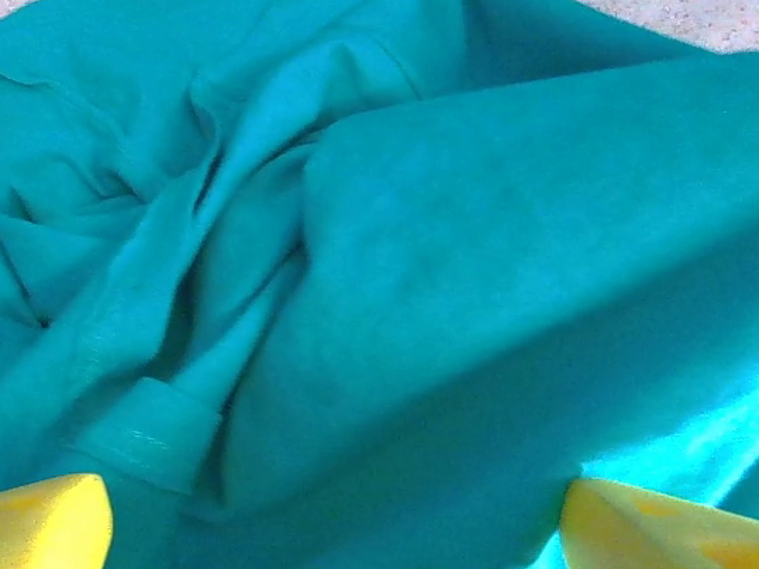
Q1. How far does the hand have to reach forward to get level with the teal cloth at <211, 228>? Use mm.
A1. About 98 mm along the axis.

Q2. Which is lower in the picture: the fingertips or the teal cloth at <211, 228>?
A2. The fingertips are lower in the picture.

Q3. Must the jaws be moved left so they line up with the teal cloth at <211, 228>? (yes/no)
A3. yes

